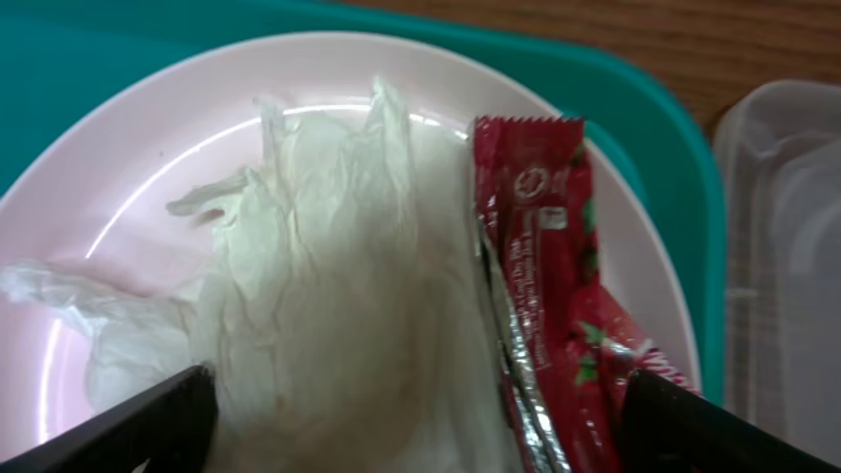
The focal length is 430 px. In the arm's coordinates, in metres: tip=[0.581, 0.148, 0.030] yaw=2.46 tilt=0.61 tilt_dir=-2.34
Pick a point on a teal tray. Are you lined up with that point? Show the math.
Teal tray: pixel (83, 46)
Where the gripper would land if lowered straight down: (411, 379)
Error right in the image ≈ -0.108 m
Error up in the image ≈ 0.102 m
Image right, in the arm's axes = (cos(yaw), sin(yaw)) = (cos(2.46), sin(2.46)) = (-0.777, 0.630)
Image up, in the arm's axes = (-sin(yaw), cos(yaw)) = (-0.630, -0.777)
Move = error right × image right + error up × image up = -0.108 × (-0.777, 0.630) + 0.102 × (-0.630, -0.777) = (0.020, -0.147) m
Target = tip + move = (0.581, 0.148) + (0.020, -0.147) = (0.601, 0.001) m
Distance to move = √(0.020² + (-0.147)²) = 0.148 m
Lined up (within 0.02 m)? 0.148 ≥ 0.02, so no
